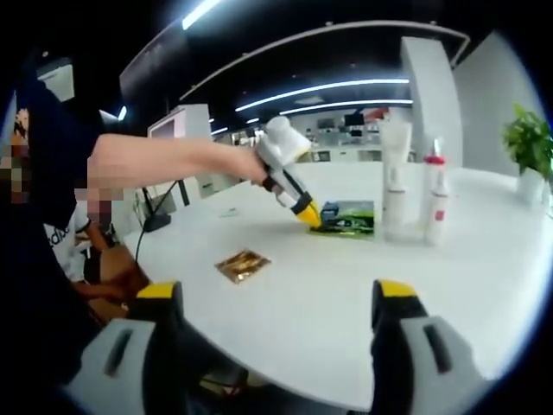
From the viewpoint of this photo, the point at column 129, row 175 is 20.5 cm away.
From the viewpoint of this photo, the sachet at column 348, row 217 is 33.7 cm away.
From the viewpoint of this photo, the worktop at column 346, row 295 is 17.0 cm away.
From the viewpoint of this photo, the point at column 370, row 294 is 16.2 cm away.
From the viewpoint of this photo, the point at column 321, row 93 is 406.8 cm away.
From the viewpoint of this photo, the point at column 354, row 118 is 408.3 cm away.
